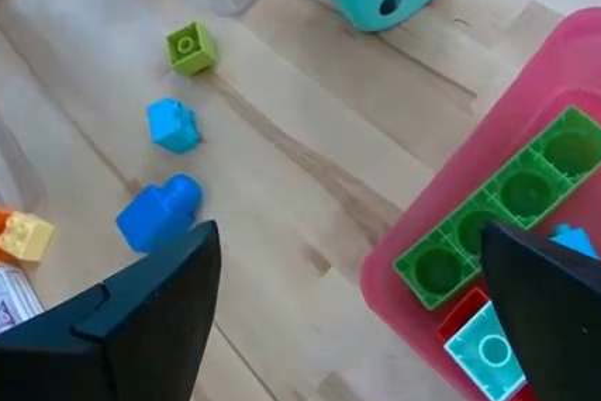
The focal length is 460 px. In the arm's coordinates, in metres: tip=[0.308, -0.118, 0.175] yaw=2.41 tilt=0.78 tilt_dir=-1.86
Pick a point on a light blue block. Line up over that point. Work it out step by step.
Light blue block: at (477, 346)
Where the gripper would land: (446, 288)
Error right in the image ~ 0.015 m
Error up in the image ~ -0.027 m
Image right, in the arm's axes = (cos(yaw), sin(yaw)) = (cos(2.41), sin(2.41)) = (-0.744, 0.668)
Image up, in the arm's axes = (-sin(yaw), cos(yaw)) = (-0.668, -0.744)
Move = error right * image right + error up * image up = 0.015 * (-0.744, 0.668) + (-0.027) * (-0.668, -0.744) = (0.007, 0.030) m
Target = tip + move = (0.308, -0.118) + (0.007, 0.030) = (0.315, -0.088) m
Distance to move = sqrt(0.007**2 + 0.030**2) = 0.031 m
Lined up before moving (within 0.02 m)? 0.031 >= 0.02, so no
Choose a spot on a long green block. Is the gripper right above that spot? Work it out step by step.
Long green block: at (574, 145)
Where the gripper would land: (446, 288)
Error right in the image ~ 0.071 m
Error up in the image ~ 0.072 m
Image right, in the arm's axes = (cos(yaw), sin(yaw)) = (cos(2.41), sin(2.41)) = (-0.744, 0.668)
Image up, in the arm's axes = (-sin(yaw), cos(yaw)) = (-0.668, -0.744)
Move = error right * image right + error up * image up = 0.071 * (-0.744, 0.668) + 0.072 * (-0.668, -0.744) = (-0.101, -0.006) m
Target = tip + move = (0.308, -0.118) + (-0.101, -0.006) = (0.207, -0.124) m
Distance to move = sqrt((-0.101)**2 + (-0.006)**2) = 0.101 m
Lined up (within 0.02 m)? 0.101 >= 0.02, so no
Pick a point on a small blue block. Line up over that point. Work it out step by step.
Small blue block: at (155, 220)
Where the gripper would land: (446, 288)
Error right in the image ~ -0.191 m
Error up in the image ~ 0.051 m
Image right, in the arm's axes = (cos(yaw), sin(yaw)) = (cos(2.41), sin(2.41)) = (-0.744, 0.668)
Image up, in the arm's axes = (-sin(yaw), cos(yaw)) = (-0.668, -0.744)
Move = error right * image right + error up * image up = -0.191 * (-0.744, 0.668) + 0.051 * (-0.668, -0.744) = (0.108, -0.166) m
Target = tip + move = (0.308, -0.118) + (0.108, -0.166) = (0.416, -0.284) m
Distance to move = sqrt(0.108**2 + (-0.166)**2) = 0.198 m
Lined up before moving (within 0.02 m)? 0.198 >= 0.02, so no
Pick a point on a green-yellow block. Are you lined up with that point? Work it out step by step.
Green-yellow block: at (189, 42)
Where the gripper would land: (446, 288)
Error right in the image ~ -0.188 m
Error up in the image ~ 0.200 m
Image right, in the arm's axes = (cos(yaw), sin(yaw)) = (cos(2.41), sin(2.41)) = (-0.744, 0.668)
Image up, in the arm's axes = (-sin(yaw), cos(yaw)) = (-0.668, -0.744)
Move = error right * image right + error up * image up = -0.188 * (-0.744, 0.668) + 0.200 * (-0.668, -0.744) = (0.006, -0.274) m
Target = tip + move = (0.308, -0.118) + (0.006, -0.274) = (0.314, -0.392) m
Distance to move = sqrt(0.006**2 + (-0.274)**2) = 0.274 m
Lined up (within 0.02 m)? 0.274 >= 0.02, so no
